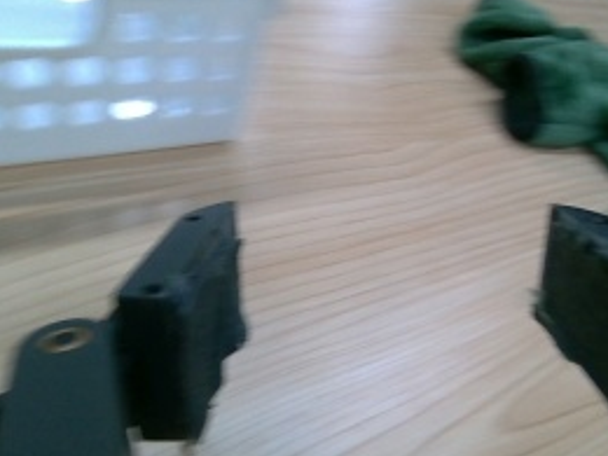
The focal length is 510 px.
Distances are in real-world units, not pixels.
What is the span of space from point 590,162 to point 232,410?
25.4 centimetres

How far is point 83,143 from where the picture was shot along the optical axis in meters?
0.183

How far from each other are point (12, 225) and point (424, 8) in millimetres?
341

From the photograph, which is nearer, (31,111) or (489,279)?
(31,111)

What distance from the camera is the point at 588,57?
0.970ft

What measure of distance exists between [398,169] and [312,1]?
17.3 cm

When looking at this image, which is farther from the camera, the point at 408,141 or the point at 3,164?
the point at 408,141

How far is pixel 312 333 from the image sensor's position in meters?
0.160

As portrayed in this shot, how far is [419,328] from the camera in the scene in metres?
0.171

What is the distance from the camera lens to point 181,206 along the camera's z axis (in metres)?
0.185

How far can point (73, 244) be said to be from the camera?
0.163m

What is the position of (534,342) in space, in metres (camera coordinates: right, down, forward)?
(0.084, 0.042, 0.177)

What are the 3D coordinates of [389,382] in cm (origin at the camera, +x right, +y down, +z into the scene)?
(2.6, 4.7, 15.4)

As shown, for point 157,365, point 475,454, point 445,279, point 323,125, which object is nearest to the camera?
point 157,365

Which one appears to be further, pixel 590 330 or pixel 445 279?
pixel 445 279

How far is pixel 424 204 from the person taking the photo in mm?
219

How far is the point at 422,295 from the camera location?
182mm

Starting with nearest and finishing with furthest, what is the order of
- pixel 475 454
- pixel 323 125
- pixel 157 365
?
pixel 157 365
pixel 475 454
pixel 323 125

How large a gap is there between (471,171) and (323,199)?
0.284ft

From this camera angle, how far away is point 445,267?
19.4cm

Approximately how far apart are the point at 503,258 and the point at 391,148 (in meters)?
0.075

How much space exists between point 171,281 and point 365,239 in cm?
13.0

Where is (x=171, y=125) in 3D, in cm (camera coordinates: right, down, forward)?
(-4.9, -3.9, 19.4)
